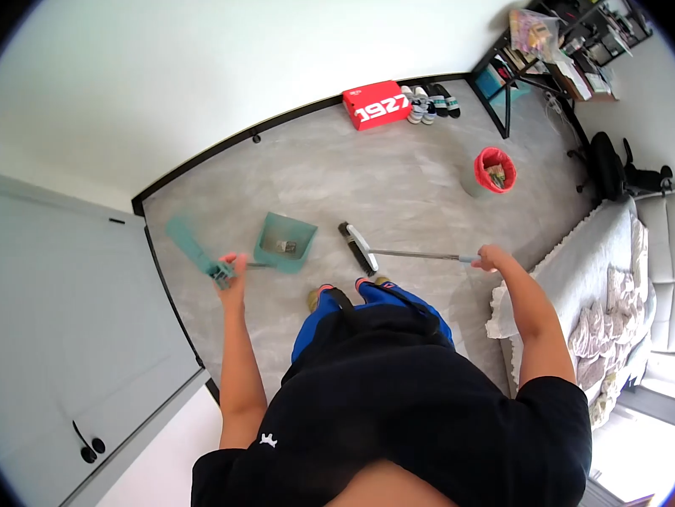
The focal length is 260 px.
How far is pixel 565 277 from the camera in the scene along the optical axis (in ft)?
3.264

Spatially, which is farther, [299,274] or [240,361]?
[299,274]

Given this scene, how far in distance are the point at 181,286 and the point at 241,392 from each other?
112.8 cm

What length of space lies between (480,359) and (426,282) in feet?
2.437

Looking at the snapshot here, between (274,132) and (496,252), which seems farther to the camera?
(274,132)

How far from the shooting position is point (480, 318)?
1.349 meters

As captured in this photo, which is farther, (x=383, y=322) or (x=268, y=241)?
(x=268, y=241)

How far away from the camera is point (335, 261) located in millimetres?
1320

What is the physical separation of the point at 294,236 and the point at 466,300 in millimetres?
1077

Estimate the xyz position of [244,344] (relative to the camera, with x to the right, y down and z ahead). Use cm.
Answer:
(-16.7, 16.2, 42.2)

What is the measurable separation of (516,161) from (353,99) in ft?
4.081

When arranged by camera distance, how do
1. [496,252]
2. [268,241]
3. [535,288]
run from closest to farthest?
[535,288], [496,252], [268,241]

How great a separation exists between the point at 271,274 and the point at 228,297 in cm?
90.3

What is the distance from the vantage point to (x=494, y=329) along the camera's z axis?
3.700 feet

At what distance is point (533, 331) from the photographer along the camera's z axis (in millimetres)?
315

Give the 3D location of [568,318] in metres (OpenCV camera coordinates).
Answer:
(1.204, 0.324, 0.906)

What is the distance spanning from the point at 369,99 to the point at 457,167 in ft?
2.233

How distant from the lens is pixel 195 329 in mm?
1245

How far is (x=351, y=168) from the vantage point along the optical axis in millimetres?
1342

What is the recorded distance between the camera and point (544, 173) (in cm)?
150.5

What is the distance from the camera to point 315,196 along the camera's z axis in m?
1.307

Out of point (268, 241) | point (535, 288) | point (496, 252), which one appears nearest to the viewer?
point (535, 288)

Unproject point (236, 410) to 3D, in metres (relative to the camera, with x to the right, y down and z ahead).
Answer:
(-0.165, 0.253, 0.341)
